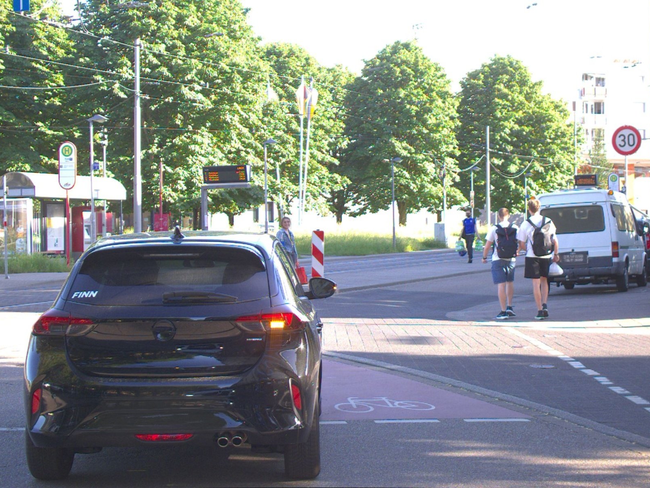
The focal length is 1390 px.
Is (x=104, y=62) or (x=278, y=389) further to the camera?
(x=104, y=62)

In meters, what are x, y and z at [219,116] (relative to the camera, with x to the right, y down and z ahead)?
(-4.61, -5.54, 60.78)

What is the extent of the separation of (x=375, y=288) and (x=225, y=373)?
22824mm

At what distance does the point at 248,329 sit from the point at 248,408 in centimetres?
42

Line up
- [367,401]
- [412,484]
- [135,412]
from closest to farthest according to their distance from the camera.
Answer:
[135,412], [412,484], [367,401]

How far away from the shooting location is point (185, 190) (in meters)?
59.3

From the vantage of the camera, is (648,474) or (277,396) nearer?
(277,396)

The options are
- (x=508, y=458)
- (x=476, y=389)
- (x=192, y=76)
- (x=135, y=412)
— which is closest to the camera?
(x=135, y=412)

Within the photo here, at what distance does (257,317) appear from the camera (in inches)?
293

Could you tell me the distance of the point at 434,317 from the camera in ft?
72.2

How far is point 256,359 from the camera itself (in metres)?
7.38

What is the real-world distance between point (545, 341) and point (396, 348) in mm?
2231

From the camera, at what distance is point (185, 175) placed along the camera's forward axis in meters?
59.8

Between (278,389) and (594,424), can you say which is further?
(594,424)

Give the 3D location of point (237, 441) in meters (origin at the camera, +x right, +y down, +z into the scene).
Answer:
(-0.48, 1.07, 7.58)

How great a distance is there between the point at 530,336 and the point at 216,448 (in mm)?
11596

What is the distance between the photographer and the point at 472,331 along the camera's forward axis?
63.9ft

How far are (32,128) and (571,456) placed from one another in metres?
54.5

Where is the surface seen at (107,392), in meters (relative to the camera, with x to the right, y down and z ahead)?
(-1.17, 0.79, 7.45)

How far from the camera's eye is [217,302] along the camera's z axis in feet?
24.6

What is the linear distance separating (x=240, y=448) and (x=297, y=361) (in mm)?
605

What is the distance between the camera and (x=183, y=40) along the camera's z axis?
190 ft

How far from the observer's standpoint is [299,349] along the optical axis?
7.49m
